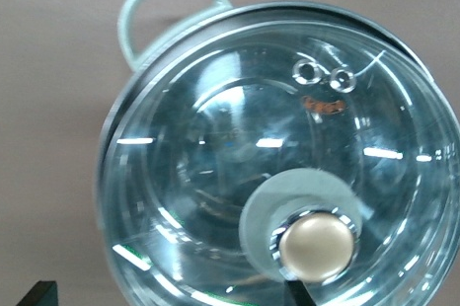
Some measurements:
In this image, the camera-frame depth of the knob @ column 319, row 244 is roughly 8 inches.
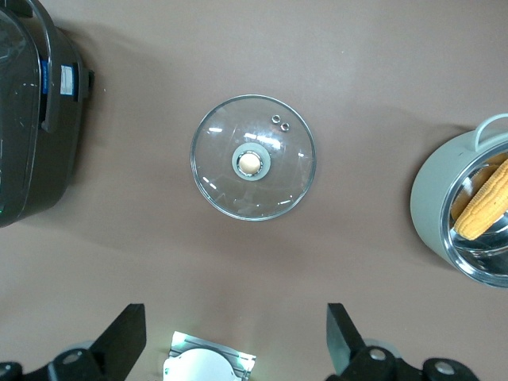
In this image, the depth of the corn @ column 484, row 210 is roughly 20 inches.
